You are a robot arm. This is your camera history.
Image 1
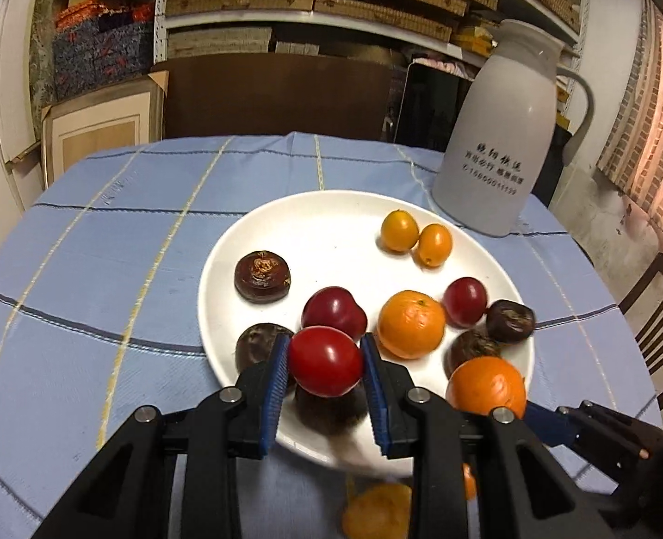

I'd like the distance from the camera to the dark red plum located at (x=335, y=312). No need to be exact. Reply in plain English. The depth of the dark red plum located at (x=335, y=312) is 7 inches.
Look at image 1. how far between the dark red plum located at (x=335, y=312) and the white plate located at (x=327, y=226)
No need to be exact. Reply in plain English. The distance from the dark red plum located at (x=335, y=312) to the white plate located at (x=327, y=226) is 5 inches.
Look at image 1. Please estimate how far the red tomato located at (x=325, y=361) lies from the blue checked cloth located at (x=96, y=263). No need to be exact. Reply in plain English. The estimated distance from the blue checked cloth located at (x=96, y=263) to the red tomato located at (x=325, y=361) is 10 inches.
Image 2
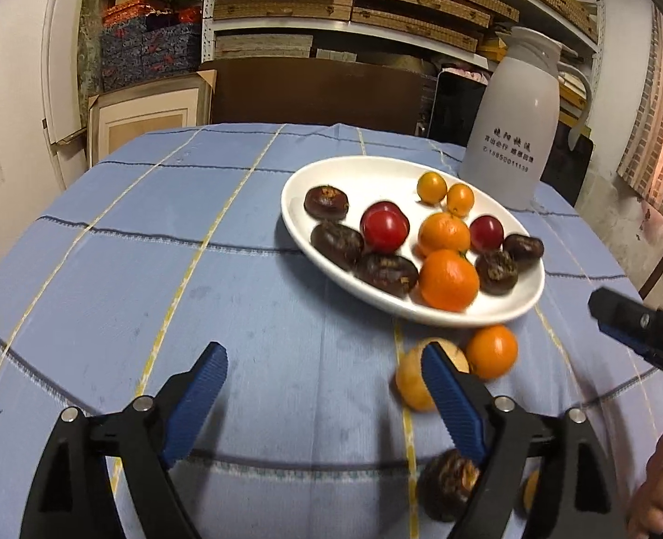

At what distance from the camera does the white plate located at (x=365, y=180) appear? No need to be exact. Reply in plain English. The z-distance from the camera to the white plate located at (x=365, y=180) is 13 inches.
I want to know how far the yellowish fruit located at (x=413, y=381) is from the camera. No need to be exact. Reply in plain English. The photo places the yellowish fruit located at (x=413, y=381) at a depth of 5 inches.
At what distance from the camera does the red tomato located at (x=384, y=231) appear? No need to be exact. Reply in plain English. From where the picture was taken, the red tomato located at (x=384, y=231) is about 8 inches away.
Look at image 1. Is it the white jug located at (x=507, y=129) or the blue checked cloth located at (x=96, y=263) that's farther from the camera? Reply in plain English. Of the white jug located at (x=507, y=129) and the blue checked cloth located at (x=96, y=263), the one with the larger depth is the white jug.
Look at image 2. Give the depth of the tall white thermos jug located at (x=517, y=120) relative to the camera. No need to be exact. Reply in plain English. In camera coordinates, the tall white thermos jug located at (x=517, y=120) has a depth of 12 inches.
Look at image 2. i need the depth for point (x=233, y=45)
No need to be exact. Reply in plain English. Point (x=233, y=45) is at a depth of 33 inches.
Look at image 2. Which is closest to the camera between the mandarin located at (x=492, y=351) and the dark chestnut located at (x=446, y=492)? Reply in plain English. Looking at the mandarin located at (x=492, y=351) and the dark chestnut located at (x=446, y=492), the camera sits closer to the dark chestnut.
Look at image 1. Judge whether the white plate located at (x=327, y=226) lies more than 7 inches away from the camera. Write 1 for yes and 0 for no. 1
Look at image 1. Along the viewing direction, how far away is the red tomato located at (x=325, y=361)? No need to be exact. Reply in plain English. In camera coordinates, the red tomato located at (x=325, y=361) has a depth of 4 inches.
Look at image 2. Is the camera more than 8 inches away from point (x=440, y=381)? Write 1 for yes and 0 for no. 0
